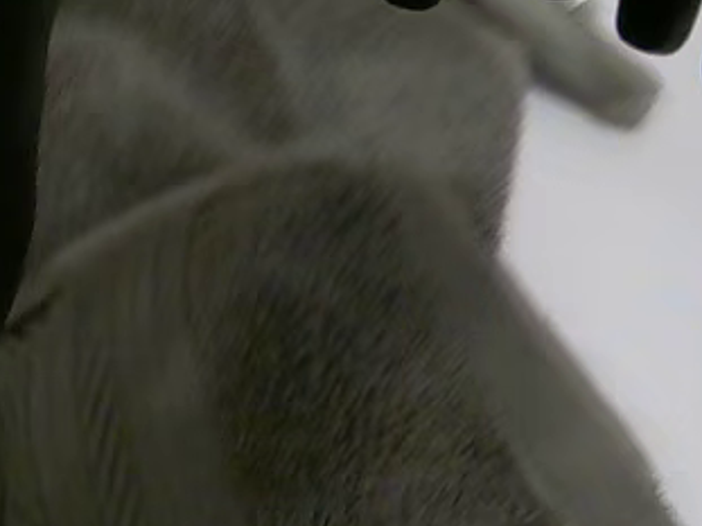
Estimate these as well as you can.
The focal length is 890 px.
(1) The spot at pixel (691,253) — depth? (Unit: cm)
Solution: The spot at pixel (691,253) sits about 35.7 centimetres away.
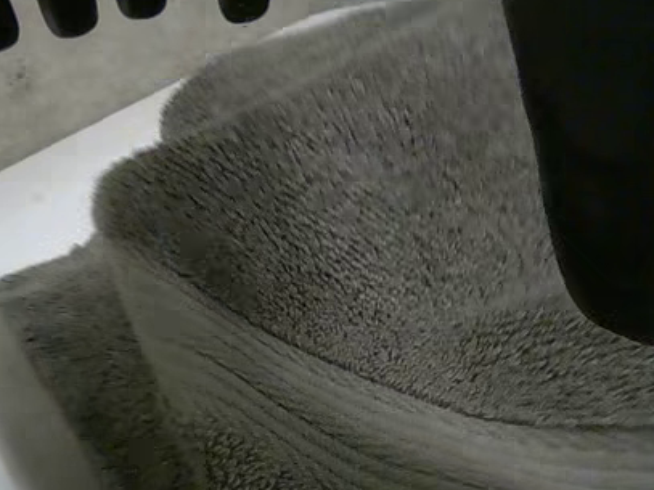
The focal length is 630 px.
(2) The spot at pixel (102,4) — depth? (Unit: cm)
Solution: The spot at pixel (102,4) sits about 65.6 centimetres away.
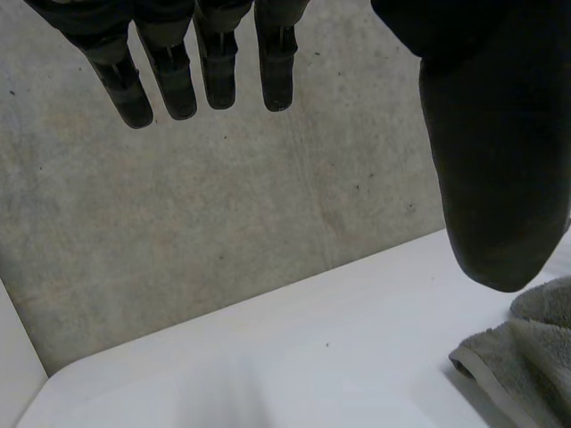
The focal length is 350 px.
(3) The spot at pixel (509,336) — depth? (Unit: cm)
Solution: The spot at pixel (509,336) sits about 36.0 centimetres away.
